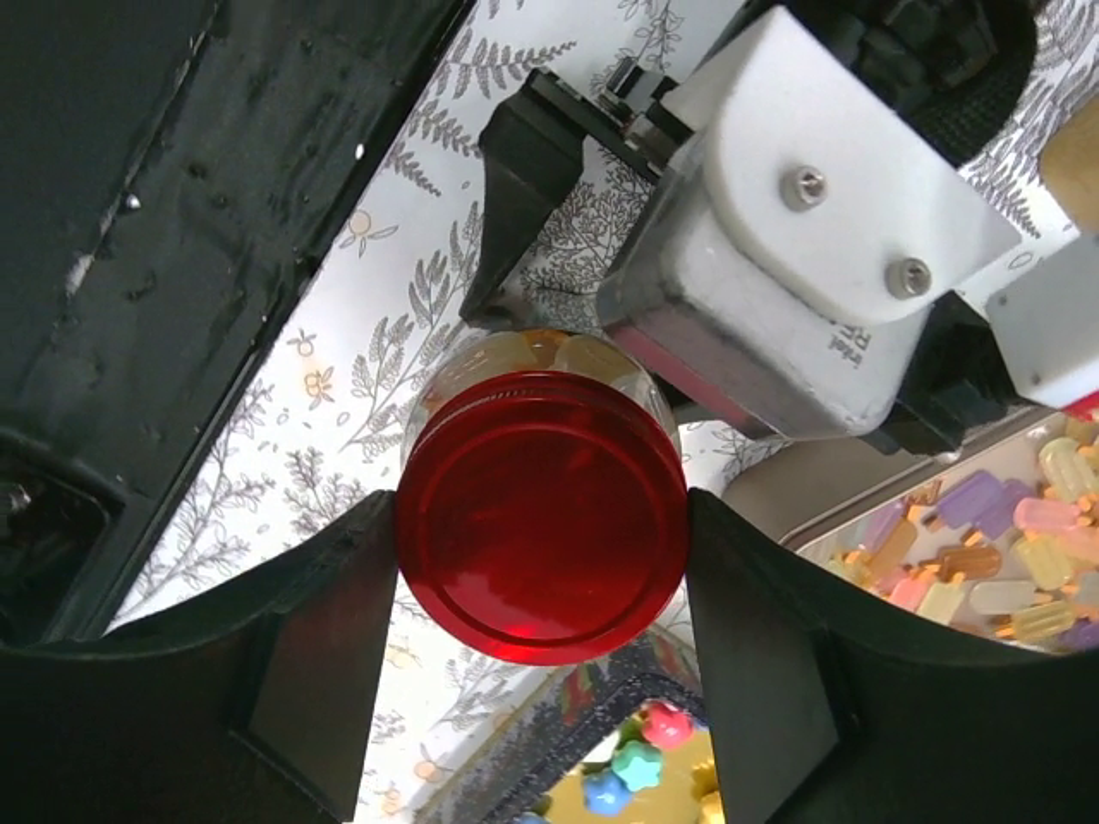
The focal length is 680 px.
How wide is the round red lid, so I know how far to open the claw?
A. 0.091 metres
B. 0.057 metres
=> B
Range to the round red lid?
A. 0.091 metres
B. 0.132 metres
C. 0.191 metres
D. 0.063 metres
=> B
